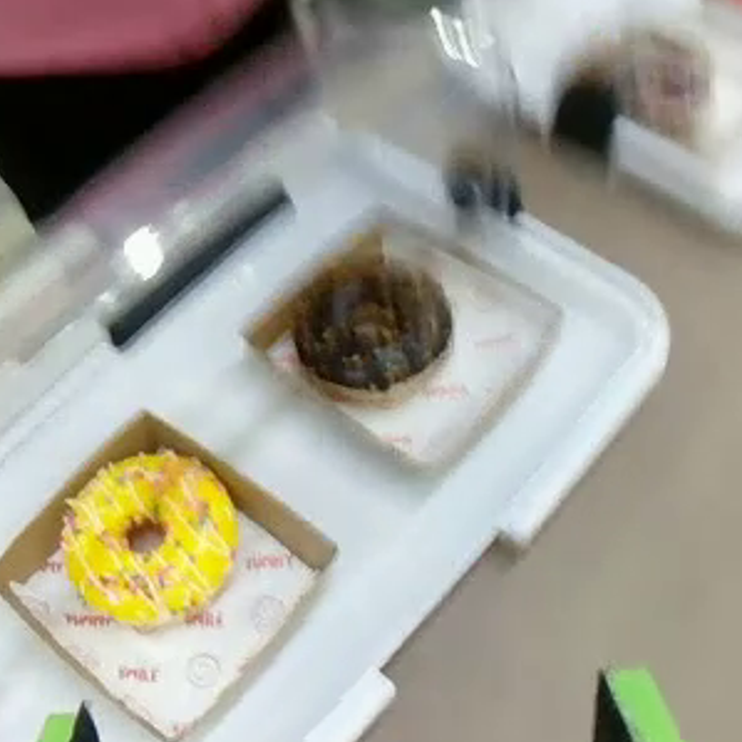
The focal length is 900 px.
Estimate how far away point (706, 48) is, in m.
0.629
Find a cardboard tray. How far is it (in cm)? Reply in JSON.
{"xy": [169, 676], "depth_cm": 45.3}
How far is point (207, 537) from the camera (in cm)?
45.1
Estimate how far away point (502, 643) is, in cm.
45.1
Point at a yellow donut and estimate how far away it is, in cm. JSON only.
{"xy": [150, 527], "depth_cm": 47.7}
